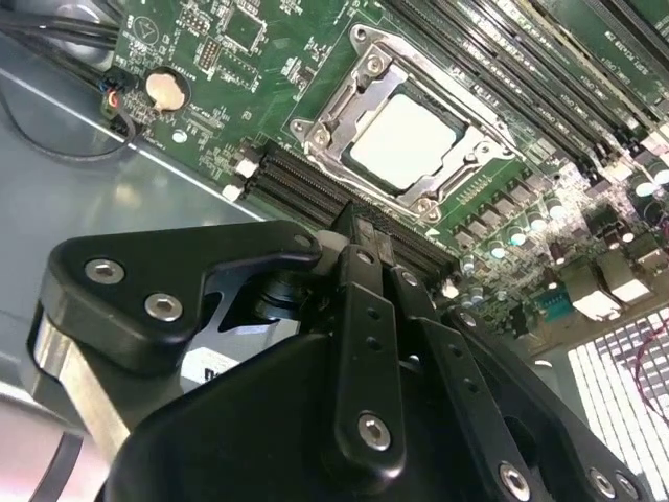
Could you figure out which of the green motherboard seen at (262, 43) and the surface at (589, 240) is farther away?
the surface at (589, 240)
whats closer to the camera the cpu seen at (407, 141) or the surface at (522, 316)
the cpu seen at (407, 141)
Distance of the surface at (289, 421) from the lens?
0.068 m
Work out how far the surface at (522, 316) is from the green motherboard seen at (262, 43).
0.237 m
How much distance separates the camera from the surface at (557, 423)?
0.091 m
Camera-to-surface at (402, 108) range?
0.199 m
